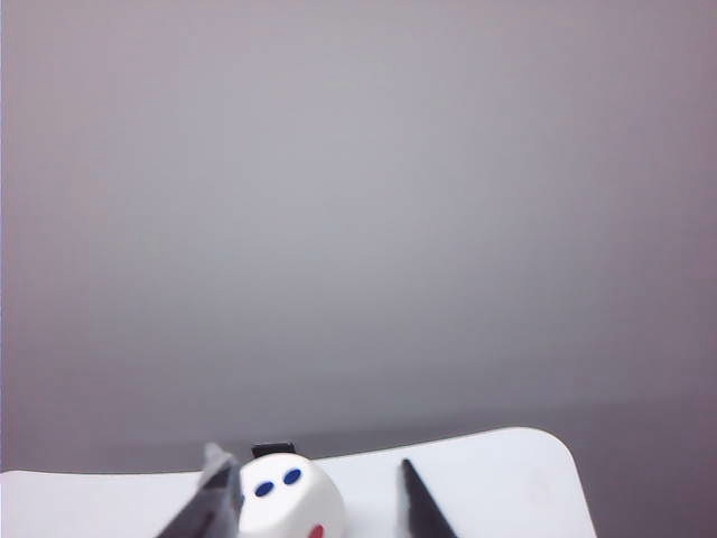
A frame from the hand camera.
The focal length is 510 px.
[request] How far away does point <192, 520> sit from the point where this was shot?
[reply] 7.9 centimetres
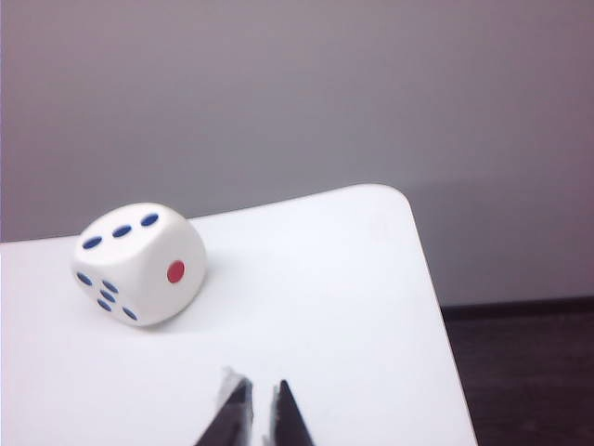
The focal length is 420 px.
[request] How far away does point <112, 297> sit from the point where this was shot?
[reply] 35.0 centimetres
